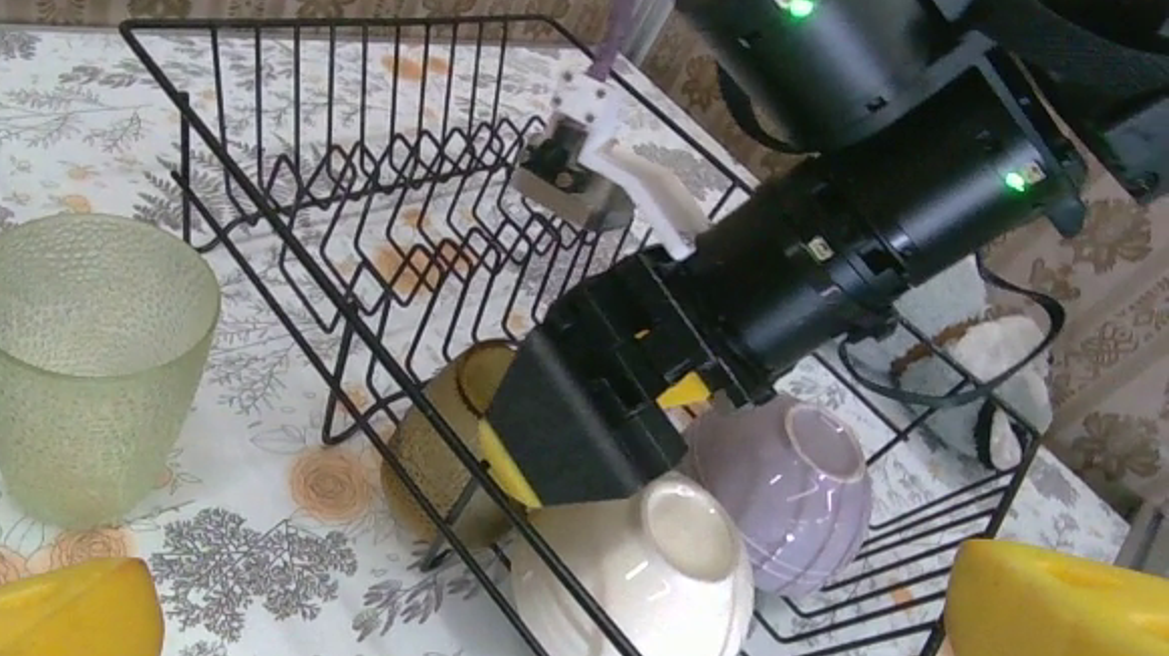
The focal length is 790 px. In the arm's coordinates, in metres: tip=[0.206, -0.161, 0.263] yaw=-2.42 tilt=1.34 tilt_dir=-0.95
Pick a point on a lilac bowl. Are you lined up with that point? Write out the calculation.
Lilac bowl: pixel (781, 461)
Where the gripper would land if lowered straight down: below the picture
Error right in the picture: about 0.203 m
Error up in the picture: about 0.201 m
Picture right, in the arm's axes = (cos(yaw), sin(yaw)) = (cos(-2.42), sin(-2.42)) = (-0.751, -0.661)
Picture up, in the arm's axes = (-sin(yaw), cos(yaw)) = (0.661, -0.751)
Move = error right * picture right + error up * picture up = 0.203 * (-0.751, -0.661) + 0.201 * (0.661, -0.751) = (-0.020, -0.285) m
Target = tip + move = (0.206, -0.161) + (-0.020, -0.285) = (0.186, -0.446) m
Length of the move = sqrt((-0.020)^2 + (-0.285)^2) = 0.286 m
Lined up (within 0.02 m)? 0.286 >= 0.02, so no
